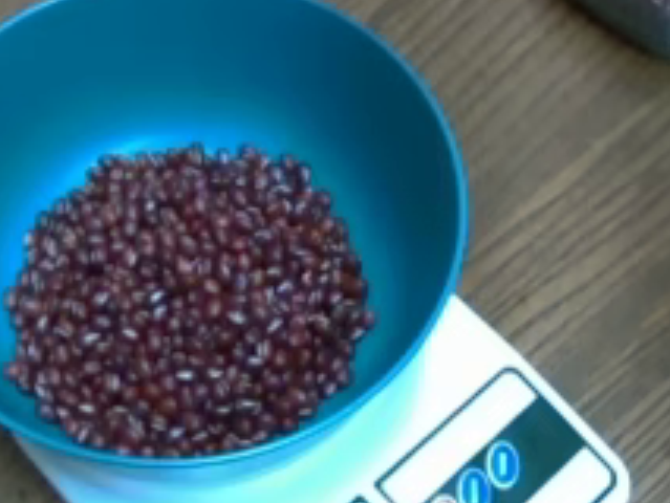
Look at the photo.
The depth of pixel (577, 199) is 429 millimetres.
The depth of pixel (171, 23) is 351 millimetres.
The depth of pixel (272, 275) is 341 millimetres.
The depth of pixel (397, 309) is 335 millimetres.
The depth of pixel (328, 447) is 342 millimetres.
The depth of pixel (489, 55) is 466 millimetres.
